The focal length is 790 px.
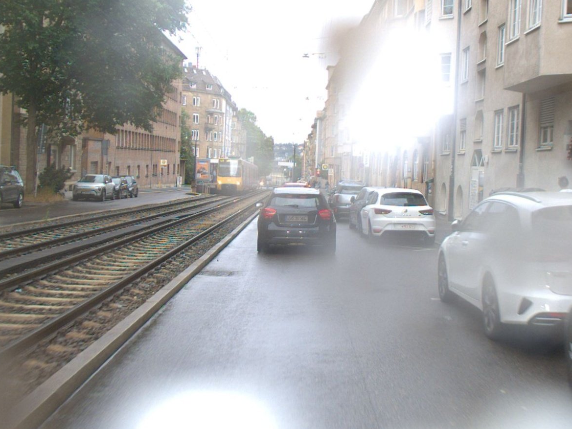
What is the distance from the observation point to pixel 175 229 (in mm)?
25111

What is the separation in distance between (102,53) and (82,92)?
653cm

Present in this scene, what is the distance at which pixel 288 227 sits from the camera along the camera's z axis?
16847mm

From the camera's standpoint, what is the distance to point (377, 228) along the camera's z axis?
812 inches

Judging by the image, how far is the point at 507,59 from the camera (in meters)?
21.4

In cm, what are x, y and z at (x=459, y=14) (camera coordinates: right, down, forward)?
(721, -789, 3235)

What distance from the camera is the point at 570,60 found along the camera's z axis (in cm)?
1766

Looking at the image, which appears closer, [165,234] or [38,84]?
[165,234]

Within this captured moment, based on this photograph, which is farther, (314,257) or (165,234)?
(165,234)

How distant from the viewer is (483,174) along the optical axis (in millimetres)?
28682

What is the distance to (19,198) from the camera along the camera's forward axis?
34.1 metres

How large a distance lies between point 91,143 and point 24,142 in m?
16.7

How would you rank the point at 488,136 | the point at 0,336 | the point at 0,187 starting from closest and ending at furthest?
the point at 0,336, the point at 488,136, the point at 0,187

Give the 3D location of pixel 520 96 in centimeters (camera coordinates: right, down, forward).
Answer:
(707, -338, 2351)

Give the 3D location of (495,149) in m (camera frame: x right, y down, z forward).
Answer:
(7.02, -2.07, 26.20)

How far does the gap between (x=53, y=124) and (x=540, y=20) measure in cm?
3033

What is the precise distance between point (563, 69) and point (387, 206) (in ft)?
18.0

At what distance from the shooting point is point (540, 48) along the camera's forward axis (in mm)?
18469

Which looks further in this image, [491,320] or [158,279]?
[158,279]

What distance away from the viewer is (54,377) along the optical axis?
6.56 meters

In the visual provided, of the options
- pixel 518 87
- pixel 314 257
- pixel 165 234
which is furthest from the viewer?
pixel 165 234

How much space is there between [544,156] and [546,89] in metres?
1.73

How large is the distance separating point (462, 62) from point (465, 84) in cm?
116
